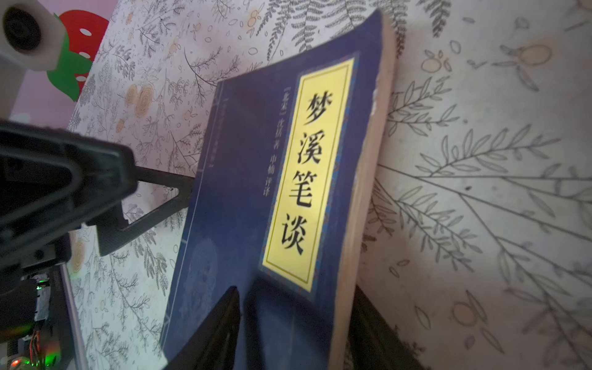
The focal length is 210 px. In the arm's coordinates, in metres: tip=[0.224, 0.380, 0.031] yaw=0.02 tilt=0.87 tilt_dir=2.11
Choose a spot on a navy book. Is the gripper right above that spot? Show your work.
Navy book: at (272, 239)
Where the gripper would land: (290, 299)
Offset right in the picture ~ -0.007 m
Offset up in the picture ~ 0.024 m
Picture right, in the arm's axes = (cos(yaw), sin(yaw)) = (cos(0.02), sin(0.02)) = (1.000, 0.020)
Picture up, in the arm's axes = (-sin(yaw), cos(yaw)) = (-0.020, 1.000)
Move = offset right * picture right + offset up * picture up = -0.007 * (1.000, 0.020) + 0.024 * (-0.020, 1.000) = (-0.007, 0.024) m
New position = tip + move = (0.224, 0.380) + (-0.007, 0.024) = (0.217, 0.404) m
Length of the move = sqrt((-0.007)**2 + 0.024**2) = 0.025 m
Lined up (within 0.02 m)? 0.025 >= 0.02, so no
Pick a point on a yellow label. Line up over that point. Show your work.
Yellow label: at (290, 253)
Where the gripper would land: (290, 299)
Offset right in the picture ~ 0.004 m
Offset up in the picture ~ 0.019 m
Picture right, in the arm's axes = (cos(yaw), sin(yaw)) = (cos(0.02), sin(0.02)) = (1.000, 0.020)
Picture up, in the arm's axes = (-sin(yaw), cos(yaw)) = (-0.020, 1.000)
Move = offset right * picture right + offset up * picture up = 0.004 * (1.000, 0.020) + 0.019 * (-0.020, 1.000) = (0.004, 0.019) m
New position = tip + move = (0.224, 0.380) + (0.004, 0.019) = (0.228, 0.399) m
Length of the move = sqrt(0.004**2 + 0.019**2) = 0.019 m
Already lined up (within 0.02 m)? 0.019 < 0.02, so yes
